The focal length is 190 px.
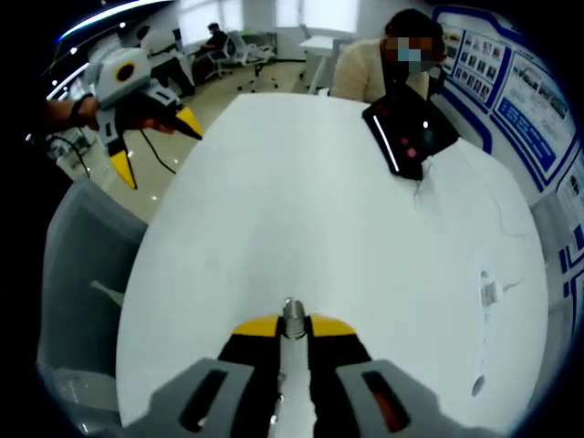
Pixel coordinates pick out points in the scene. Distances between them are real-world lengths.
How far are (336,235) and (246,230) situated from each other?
0.12 metres

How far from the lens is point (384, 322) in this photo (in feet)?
0.63

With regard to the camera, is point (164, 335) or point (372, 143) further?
point (372, 143)

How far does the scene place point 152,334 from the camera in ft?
0.56

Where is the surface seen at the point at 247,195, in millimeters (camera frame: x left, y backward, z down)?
(70, -278, -45)

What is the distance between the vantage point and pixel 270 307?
20.3 centimetres

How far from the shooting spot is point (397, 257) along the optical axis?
0.761ft

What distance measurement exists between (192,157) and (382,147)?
381 mm

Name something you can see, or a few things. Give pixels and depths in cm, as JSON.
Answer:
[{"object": "spring", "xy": [292, 314], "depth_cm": 11.5}]

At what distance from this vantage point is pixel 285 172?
0.986ft

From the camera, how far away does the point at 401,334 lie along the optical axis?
18.3 cm

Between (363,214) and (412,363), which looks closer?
(412,363)

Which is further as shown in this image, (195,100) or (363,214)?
(195,100)

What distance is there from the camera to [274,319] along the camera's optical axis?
0.10 m

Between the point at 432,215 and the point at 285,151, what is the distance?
0.932ft

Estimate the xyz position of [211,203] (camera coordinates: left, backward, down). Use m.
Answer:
(0.127, -0.270, -0.034)

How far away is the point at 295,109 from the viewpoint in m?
0.41

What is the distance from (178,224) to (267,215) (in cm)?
14.0
